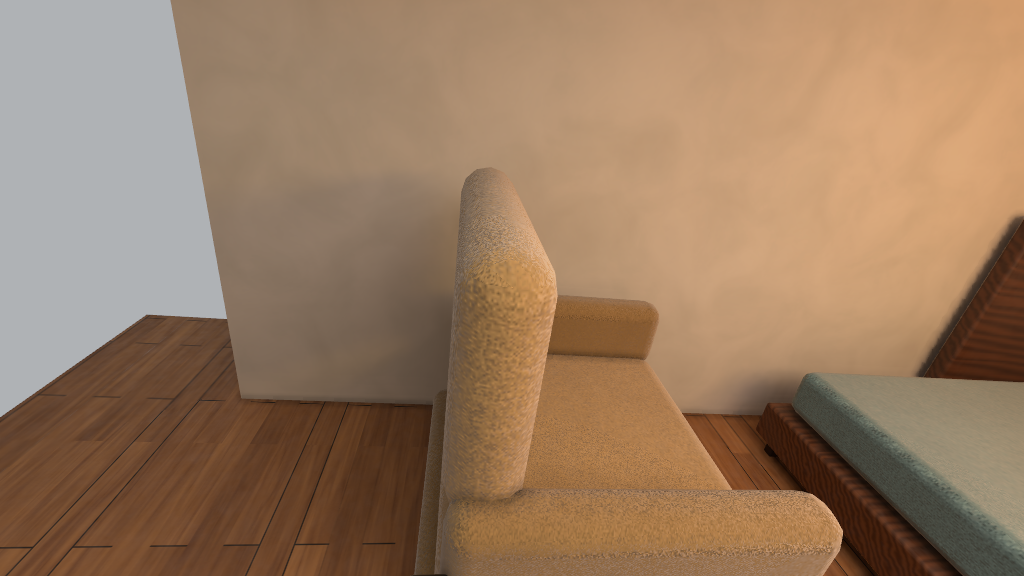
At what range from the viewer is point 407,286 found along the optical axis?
6.047 feet

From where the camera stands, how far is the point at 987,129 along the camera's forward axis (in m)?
1.79

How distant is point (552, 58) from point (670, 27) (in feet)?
1.43

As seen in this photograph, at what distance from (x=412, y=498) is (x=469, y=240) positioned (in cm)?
126.6

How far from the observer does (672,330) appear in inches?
81.62

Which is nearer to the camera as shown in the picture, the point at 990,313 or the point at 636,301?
the point at 636,301

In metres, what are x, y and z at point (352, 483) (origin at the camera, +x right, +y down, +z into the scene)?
(-0.626, 0.767, 1.662)

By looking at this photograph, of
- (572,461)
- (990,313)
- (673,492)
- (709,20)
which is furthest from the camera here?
(990,313)

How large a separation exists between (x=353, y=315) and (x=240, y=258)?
1.620 feet

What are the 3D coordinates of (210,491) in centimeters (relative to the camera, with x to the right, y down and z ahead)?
(-111.0, 74.9, 155.9)

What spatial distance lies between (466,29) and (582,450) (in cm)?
144.6

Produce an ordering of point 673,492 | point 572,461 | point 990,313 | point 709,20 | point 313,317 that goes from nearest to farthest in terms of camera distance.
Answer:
point 673,492 < point 572,461 < point 709,20 < point 313,317 < point 990,313

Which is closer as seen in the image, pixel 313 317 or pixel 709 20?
pixel 709 20

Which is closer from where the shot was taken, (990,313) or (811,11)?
(811,11)

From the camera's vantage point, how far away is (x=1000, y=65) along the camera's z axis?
66.21 inches

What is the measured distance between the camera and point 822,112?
1694 millimetres

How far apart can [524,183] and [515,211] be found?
2.665 feet

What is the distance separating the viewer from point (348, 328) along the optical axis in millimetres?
1902

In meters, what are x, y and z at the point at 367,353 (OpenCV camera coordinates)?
(-0.671, 0.304, 1.966)

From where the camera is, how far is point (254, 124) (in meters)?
1.52

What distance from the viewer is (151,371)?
6.882 feet

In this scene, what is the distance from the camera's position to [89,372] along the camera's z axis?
80.28 inches

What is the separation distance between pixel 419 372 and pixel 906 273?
241.4 cm
